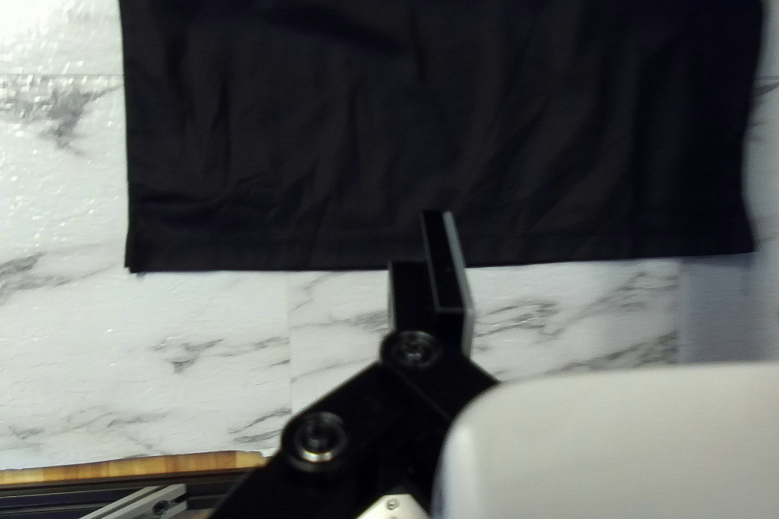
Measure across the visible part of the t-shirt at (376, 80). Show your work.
Physical size ~ 46.8 cm
Endpoints: (125, 84), (752, 76)
Size in pixels = sqrt((752 - 125)**2 + (84 - 76)**2) = 627 px
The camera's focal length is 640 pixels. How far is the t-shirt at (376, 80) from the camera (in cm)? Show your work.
Distance = focal length * physical size / size in pixels = 640 * 46.8 / 627 = 47.8 cm
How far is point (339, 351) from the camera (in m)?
0.47
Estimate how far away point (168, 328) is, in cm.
45.1
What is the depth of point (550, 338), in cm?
48.9
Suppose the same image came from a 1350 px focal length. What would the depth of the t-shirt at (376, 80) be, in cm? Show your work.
Distance = focal length * physical size / size in pixels = 1350 * 46.8 / 627 = 100.8 cm
